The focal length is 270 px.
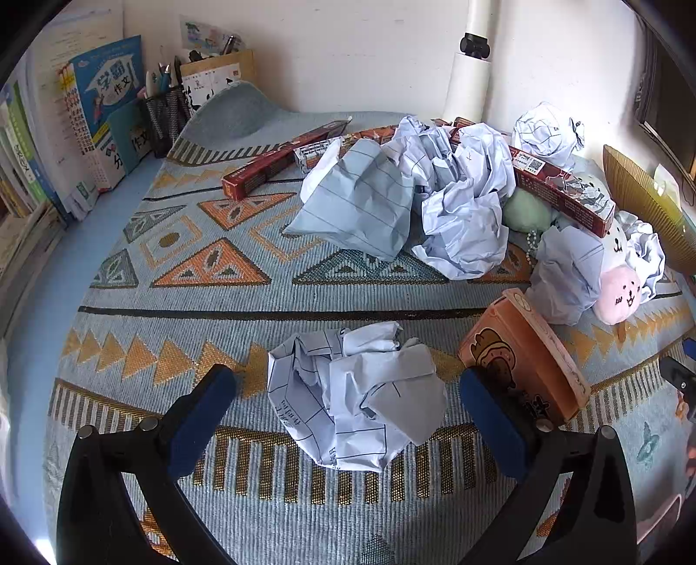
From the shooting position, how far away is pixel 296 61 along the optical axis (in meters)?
0.259

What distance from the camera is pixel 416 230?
0.502ft

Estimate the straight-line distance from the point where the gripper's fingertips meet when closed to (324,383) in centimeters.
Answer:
3.1

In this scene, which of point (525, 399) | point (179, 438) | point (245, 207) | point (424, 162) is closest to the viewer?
point (179, 438)

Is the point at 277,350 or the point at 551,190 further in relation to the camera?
the point at 551,190

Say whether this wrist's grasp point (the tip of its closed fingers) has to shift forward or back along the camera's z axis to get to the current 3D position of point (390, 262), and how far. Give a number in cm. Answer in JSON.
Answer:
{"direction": "forward", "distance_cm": 2.4}

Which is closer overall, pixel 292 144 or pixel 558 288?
pixel 558 288

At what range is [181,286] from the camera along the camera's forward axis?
0.145 meters

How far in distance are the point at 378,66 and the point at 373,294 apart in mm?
329

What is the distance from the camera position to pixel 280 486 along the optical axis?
0.085 meters

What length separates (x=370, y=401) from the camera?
71 millimetres

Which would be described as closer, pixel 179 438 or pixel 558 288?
pixel 179 438

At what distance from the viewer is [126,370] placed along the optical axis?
0.110m

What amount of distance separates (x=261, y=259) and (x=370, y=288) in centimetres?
6.8

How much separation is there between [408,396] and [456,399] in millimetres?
48

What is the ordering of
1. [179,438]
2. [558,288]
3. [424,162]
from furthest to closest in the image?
[424,162]
[558,288]
[179,438]

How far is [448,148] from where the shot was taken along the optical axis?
0.596 feet

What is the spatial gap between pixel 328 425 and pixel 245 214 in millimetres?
156

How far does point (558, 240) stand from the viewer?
0.115 metres

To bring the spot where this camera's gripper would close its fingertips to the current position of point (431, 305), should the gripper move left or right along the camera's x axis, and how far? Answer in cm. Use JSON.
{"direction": "right", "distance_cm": 4.6}

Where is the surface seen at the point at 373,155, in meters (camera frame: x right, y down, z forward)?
(0.015, -0.068, 0.123)

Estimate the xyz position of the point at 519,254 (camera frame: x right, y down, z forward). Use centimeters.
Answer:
(12.5, -2.6, 16.0)

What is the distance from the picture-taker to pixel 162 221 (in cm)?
18.5

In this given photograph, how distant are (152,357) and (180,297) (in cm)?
4.1

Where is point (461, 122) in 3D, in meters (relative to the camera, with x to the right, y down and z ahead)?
(0.130, -0.185, 0.232)

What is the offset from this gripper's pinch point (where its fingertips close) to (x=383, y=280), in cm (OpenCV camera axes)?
(2.2, -4.0, 1.6)

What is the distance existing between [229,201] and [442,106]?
0.327 meters
